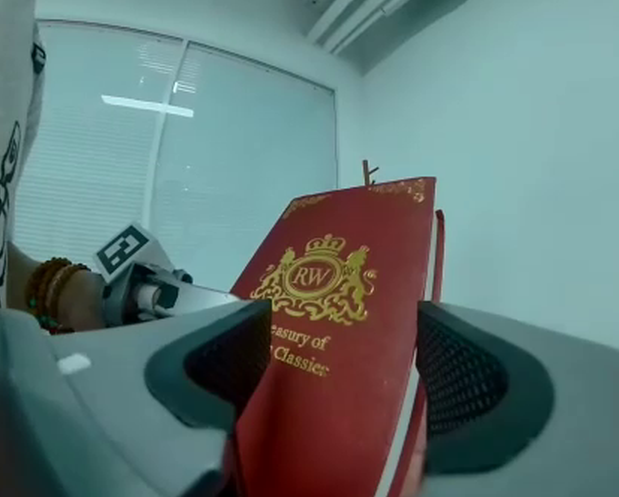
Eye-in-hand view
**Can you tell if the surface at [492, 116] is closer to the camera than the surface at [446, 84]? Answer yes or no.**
yes

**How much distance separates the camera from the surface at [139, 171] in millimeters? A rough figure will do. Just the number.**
929

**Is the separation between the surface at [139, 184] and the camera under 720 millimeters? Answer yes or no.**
no

